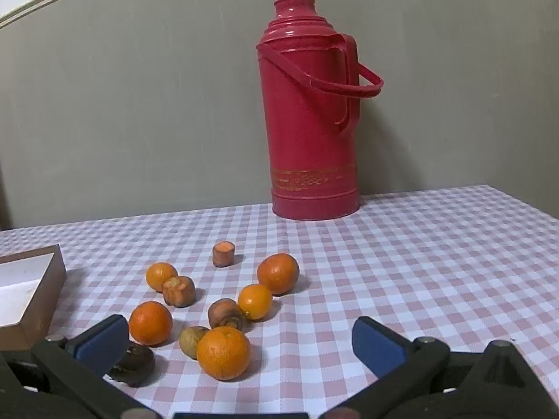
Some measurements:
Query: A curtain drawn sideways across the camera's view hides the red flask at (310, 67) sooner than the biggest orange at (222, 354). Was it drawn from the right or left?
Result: right
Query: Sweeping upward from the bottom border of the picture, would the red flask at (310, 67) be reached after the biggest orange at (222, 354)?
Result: yes
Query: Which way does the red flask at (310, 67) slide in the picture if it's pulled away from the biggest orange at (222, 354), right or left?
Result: right
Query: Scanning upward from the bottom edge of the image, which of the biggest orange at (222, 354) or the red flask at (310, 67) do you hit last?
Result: the red flask
